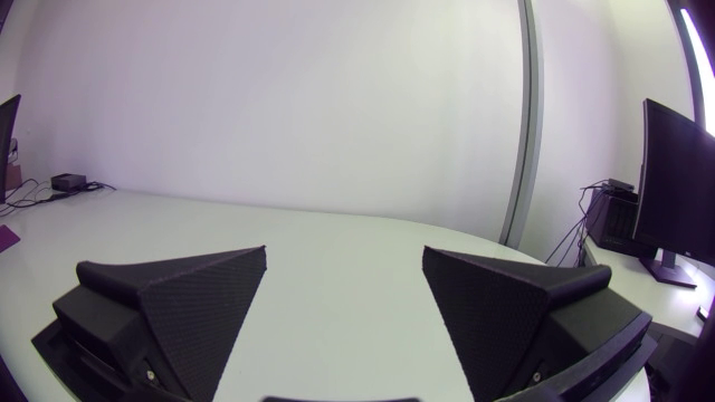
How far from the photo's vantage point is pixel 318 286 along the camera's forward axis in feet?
1.315

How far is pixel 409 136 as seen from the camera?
2.554 ft

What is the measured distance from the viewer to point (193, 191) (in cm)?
76.6

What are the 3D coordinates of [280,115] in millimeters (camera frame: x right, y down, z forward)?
(-205, -221, 736)

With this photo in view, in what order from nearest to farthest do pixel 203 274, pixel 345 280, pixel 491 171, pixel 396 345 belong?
pixel 203 274 → pixel 396 345 → pixel 345 280 → pixel 491 171

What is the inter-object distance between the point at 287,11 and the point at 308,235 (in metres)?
0.689

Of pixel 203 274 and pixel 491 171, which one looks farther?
pixel 491 171

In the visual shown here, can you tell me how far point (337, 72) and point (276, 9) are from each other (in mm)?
308

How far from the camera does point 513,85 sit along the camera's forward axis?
29.78 inches

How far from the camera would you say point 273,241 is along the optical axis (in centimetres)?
55.1

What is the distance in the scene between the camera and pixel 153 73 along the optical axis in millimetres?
654

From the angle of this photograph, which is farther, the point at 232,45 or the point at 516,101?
the point at 516,101

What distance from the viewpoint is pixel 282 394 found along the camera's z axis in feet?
0.614

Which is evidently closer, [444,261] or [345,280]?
[444,261]

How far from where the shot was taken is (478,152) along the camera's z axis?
80.5 centimetres

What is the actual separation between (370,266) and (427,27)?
0.755 metres

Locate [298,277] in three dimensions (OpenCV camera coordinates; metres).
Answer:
(-0.086, 0.156, 0.421)

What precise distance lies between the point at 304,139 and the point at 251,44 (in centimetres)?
36.3

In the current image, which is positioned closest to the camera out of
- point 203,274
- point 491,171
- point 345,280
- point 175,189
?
point 203,274

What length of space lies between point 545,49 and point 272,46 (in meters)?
1.135

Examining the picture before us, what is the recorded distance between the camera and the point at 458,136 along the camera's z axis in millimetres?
788

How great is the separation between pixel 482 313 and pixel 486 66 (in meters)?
0.939

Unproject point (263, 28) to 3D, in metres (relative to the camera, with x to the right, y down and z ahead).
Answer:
(-0.271, -0.509, 0.664)
